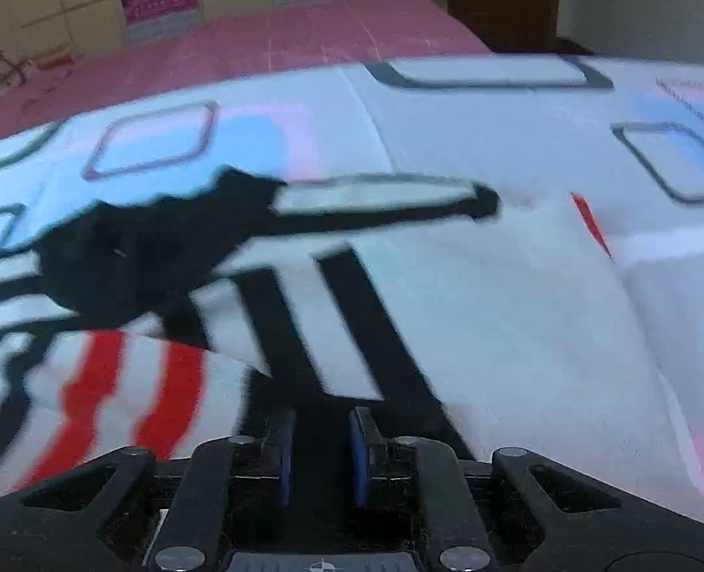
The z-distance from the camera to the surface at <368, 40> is 118.4 cm.
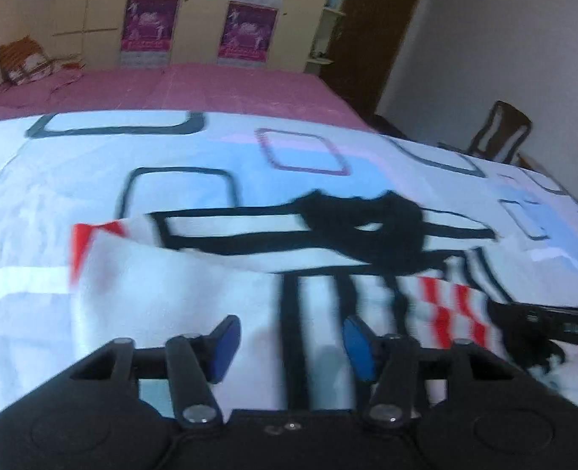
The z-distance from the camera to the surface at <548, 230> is 45.5 cm.
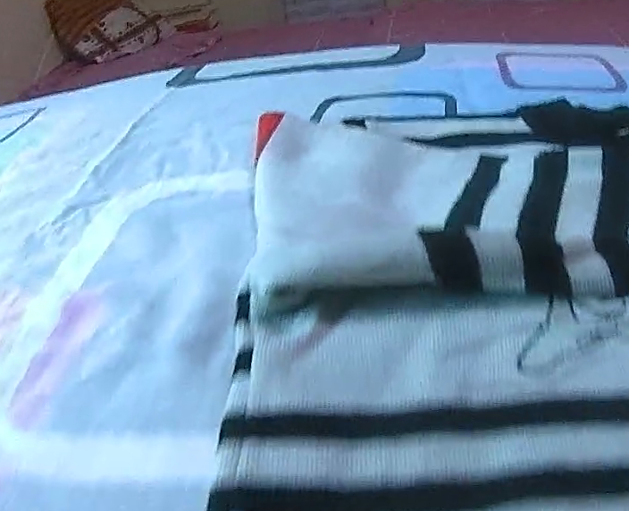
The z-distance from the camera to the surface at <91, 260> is 34.4 cm.
